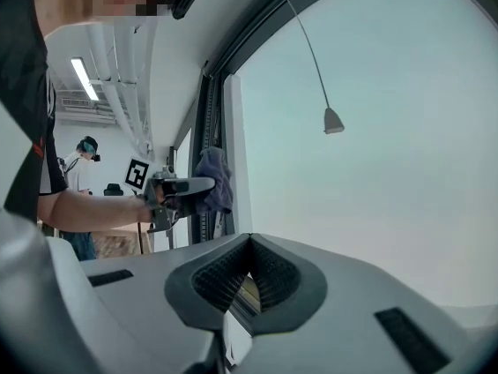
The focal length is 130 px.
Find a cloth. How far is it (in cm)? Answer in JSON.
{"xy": [212, 166], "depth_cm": 25.6}
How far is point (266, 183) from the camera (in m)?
0.381
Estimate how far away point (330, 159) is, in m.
0.249
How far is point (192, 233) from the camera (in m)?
0.421
